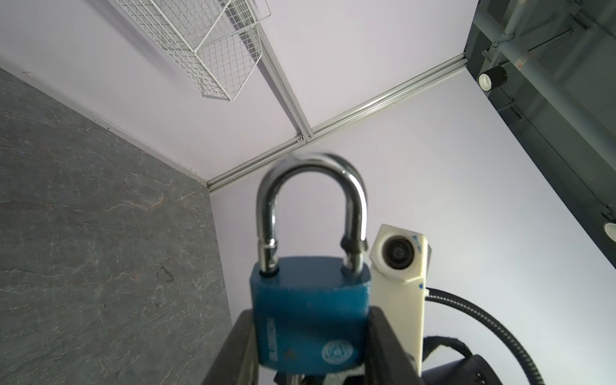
How far is the blue padlock seen at [309, 318] from the spot at pixel [165, 345]? Answer in inches. Tell me briefly. approx 22.1 inches
How far is the spot at pixel [80, 122] from the spot at pixel [419, 36]? Answer in inches. Tell me briefly. approx 32.1 inches
How far is the spot at pixel [196, 227] from the spot at pixel [217, 321]? Answer in inches. Tell me briefly. approx 9.5 inches
How far is the spot at pixel [237, 60] from the spot at pixel [570, 305]? Answer in inches. Tell me briefly. approx 36.7 inches
